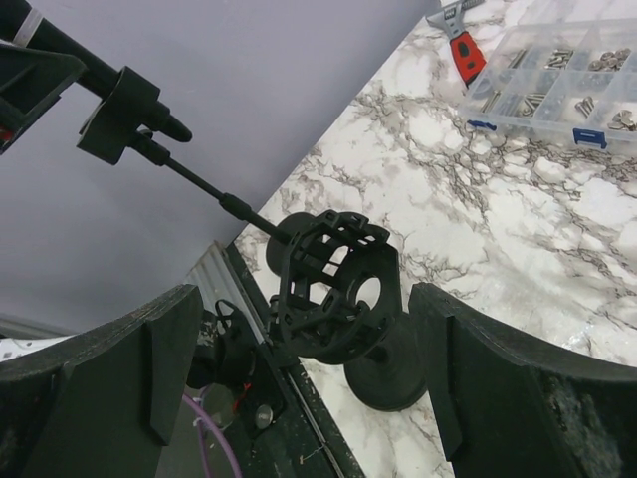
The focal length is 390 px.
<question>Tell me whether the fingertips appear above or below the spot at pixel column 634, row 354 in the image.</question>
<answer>above</answer>
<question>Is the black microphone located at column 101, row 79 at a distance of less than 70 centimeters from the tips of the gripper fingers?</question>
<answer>yes</answer>
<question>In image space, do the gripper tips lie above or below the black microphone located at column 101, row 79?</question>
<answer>below</answer>
